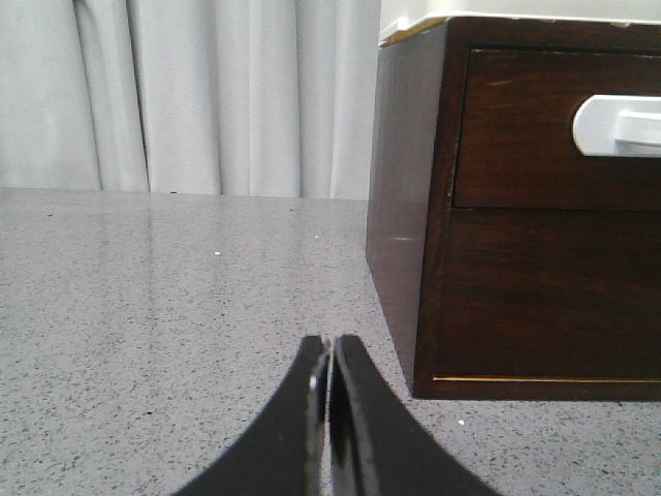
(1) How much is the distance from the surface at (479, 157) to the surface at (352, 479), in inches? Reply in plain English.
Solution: That's roughly 8.6 in.
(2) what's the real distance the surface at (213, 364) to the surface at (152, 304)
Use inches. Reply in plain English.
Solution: About 4.3 in.
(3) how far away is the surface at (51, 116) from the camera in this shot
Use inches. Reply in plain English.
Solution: About 29.3 in.
